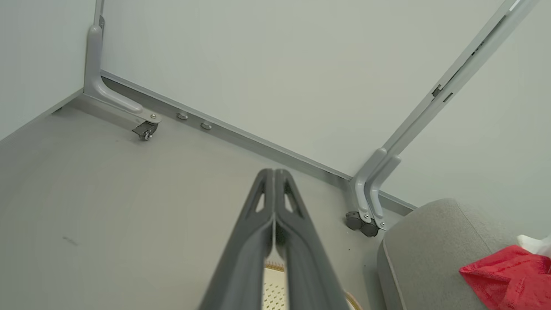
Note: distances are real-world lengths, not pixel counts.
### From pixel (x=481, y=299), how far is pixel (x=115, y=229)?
Best guess: 70.7 centimeters.

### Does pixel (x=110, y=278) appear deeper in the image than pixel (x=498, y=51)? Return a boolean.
false

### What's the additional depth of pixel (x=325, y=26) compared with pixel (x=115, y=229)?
Pixel (x=325, y=26) is farther by 19.4 centimeters.

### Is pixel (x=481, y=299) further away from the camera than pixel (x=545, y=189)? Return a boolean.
false

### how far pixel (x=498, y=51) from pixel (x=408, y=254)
63.6 centimeters

